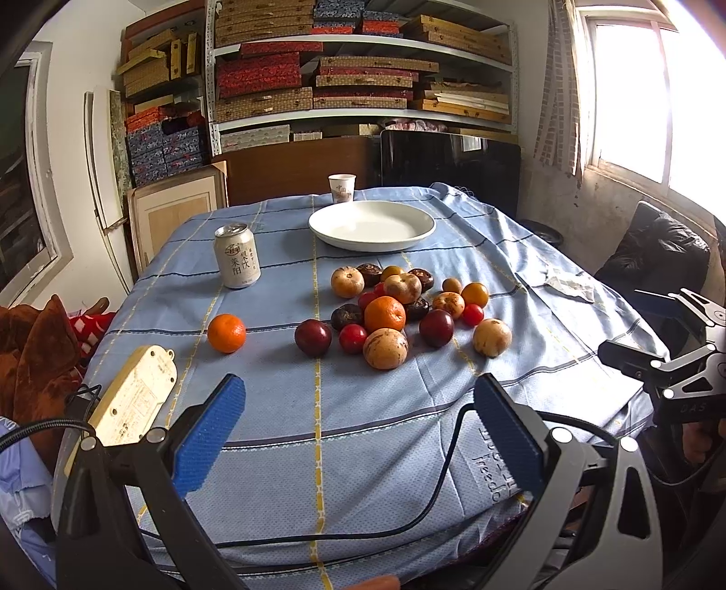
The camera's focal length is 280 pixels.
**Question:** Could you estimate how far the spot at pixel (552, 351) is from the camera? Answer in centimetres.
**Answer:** 27.9 centimetres.

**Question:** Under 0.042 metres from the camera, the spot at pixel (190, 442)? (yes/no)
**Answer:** no

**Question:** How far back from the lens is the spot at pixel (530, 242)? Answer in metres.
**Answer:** Looks like 0.533 metres.

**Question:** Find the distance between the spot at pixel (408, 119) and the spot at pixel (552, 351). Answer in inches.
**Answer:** approx 63.7 inches

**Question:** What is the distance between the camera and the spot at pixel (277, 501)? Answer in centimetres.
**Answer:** Somewhere near 15.5 centimetres.

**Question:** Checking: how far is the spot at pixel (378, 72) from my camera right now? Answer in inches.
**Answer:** Approximately 46.4 inches.

